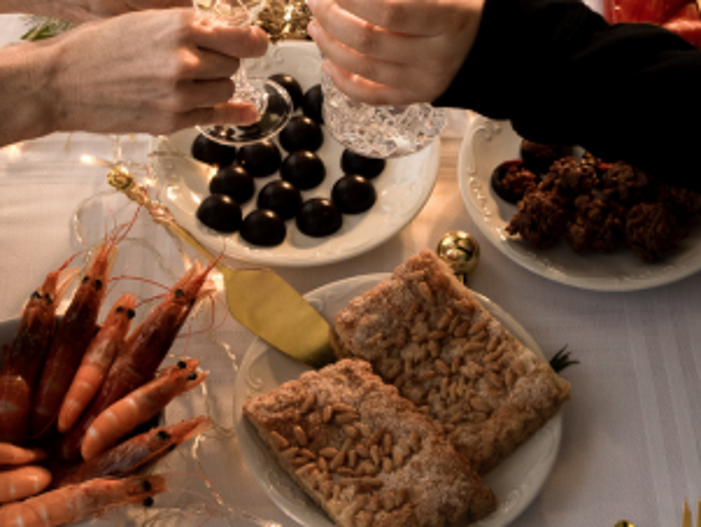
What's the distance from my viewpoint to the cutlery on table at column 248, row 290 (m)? about 1.05 m
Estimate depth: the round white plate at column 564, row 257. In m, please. about 1.08 m
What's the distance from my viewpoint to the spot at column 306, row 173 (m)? about 1.13 m
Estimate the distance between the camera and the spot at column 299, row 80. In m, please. about 1.20 m
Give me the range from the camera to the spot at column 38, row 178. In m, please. about 1.18 m
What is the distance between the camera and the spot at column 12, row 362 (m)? about 0.99 m
